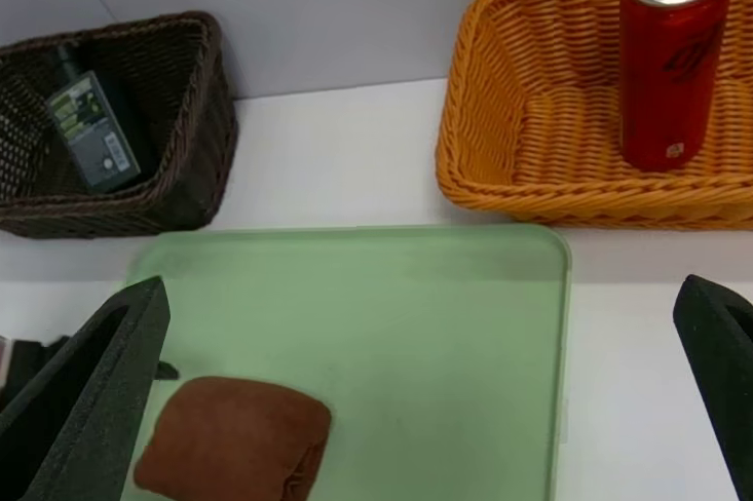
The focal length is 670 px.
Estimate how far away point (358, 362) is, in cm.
49.5
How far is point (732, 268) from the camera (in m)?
0.437
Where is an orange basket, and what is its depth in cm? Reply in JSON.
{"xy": [459, 148], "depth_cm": 45.3}
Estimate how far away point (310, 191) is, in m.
0.588
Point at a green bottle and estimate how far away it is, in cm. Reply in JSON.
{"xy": [93, 127], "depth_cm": 59.7}
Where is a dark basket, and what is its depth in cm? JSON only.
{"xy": [203, 127], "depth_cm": 56.1}
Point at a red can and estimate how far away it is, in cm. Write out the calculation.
Position in the image: (671, 76)
Edges: (621, 60), (716, 63)
Size in pixels = √((716 − 621)² + (63 − 60)²) = 95 px
Real size ≈ 5.3 cm
Distance = focal length × real size / size in pixels = 670 × 5.3 / 95 = 37.4 cm
